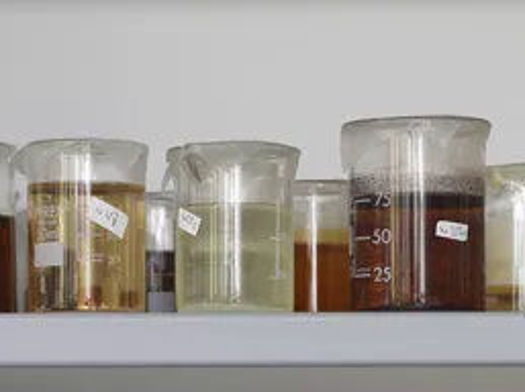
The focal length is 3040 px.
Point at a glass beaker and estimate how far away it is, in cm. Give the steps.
Location: (417, 211)
Edge pixels: (413, 119), (419, 309)
Apparent size = sqrt((419 - 413)^2 + (309 - 119)^2) = 190 px
True size ≈ 7.2 cm
Depth = focal length * true size / apparent size = 3040 * 7.2 / 190 = 115.2 cm
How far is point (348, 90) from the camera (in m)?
1.327
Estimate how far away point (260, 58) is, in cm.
132.9
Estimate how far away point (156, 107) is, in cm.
132.7
